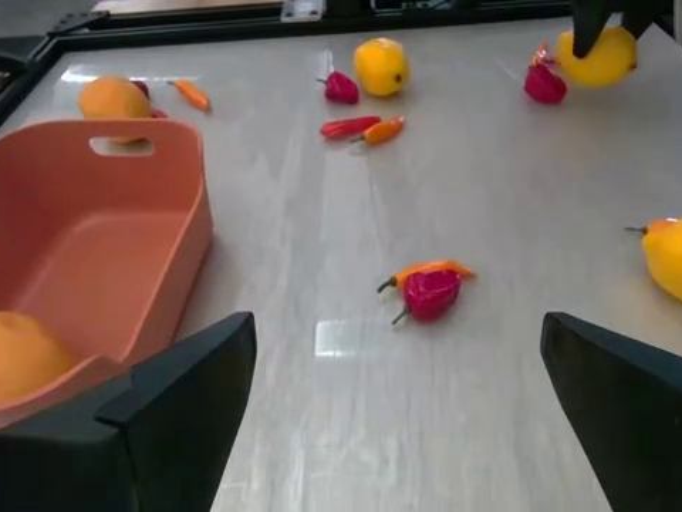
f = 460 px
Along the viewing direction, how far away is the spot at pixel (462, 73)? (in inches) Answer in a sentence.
The distance from the camera to the spot at pixel (462, 73) comes out to 18.8in.

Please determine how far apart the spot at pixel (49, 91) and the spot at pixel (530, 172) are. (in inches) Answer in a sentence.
The real-world distance between the spot at pixel (49, 91) and the spot at pixel (530, 172) is approximately 20.4in.

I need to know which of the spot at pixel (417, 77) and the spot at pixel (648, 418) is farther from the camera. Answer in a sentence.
As for the spot at pixel (417, 77) and the spot at pixel (648, 418), the farther away is the spot at pixel (417, 77).

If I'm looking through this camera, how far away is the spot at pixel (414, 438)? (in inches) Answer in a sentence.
The spot at pixel (414, 438) appears at a camera distance of 9.2in.

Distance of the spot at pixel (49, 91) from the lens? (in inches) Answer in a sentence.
The camera sees the spot at pixel (49, 91) at a depth of 20.7in.

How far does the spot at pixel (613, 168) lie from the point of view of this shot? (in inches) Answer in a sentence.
Relative to the camera, the spot at pixel (613, 168) sits at a depth of 14.0in.

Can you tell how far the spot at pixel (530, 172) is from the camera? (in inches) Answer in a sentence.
The camera sees the spot at pixel (530, 172) at a depth of 14.3in.

